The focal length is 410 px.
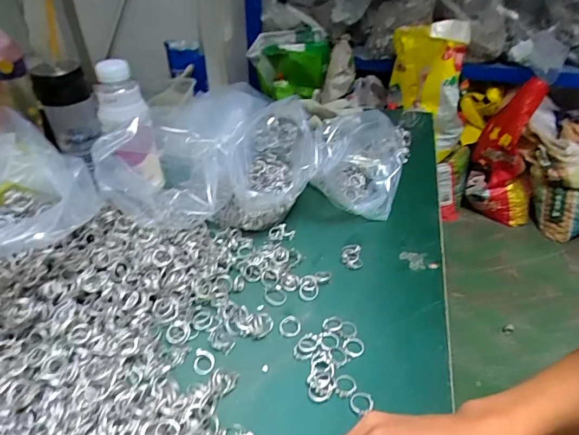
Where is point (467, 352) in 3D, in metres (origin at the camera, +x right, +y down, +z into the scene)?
(0.538, 0.407, 1.240)

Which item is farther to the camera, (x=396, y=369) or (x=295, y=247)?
(x=295, y=247)

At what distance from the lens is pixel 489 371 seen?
1.185 metres

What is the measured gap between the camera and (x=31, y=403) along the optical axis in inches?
13.82

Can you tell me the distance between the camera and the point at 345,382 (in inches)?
15.02

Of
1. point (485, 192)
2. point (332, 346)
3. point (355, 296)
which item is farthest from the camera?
point (485, 192)

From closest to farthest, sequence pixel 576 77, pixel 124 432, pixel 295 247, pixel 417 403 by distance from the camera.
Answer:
pixel 124 432
pixel 417 403
pixel 295 247
pixel 576 77

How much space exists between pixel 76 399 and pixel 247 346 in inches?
6.17

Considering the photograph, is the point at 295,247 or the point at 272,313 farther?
the point at 295,247

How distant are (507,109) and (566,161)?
0.332m

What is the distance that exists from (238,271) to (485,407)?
0.992 ft

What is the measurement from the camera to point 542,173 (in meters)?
1.690

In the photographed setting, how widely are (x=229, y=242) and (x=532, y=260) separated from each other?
1500 mm

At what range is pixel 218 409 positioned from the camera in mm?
365

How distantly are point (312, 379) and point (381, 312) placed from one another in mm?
113

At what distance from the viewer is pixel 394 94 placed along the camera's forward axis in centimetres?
173.9

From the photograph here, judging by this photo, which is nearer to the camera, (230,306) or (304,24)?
(230,306)

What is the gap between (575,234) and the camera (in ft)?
5.545

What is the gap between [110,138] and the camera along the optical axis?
447 millimetres

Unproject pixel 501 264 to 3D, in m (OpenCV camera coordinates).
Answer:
(0.833, 0.184, 1.609)

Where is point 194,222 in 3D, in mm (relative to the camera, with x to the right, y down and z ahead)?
(-115, 6, 496)

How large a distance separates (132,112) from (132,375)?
0.343 m

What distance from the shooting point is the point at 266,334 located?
431mm
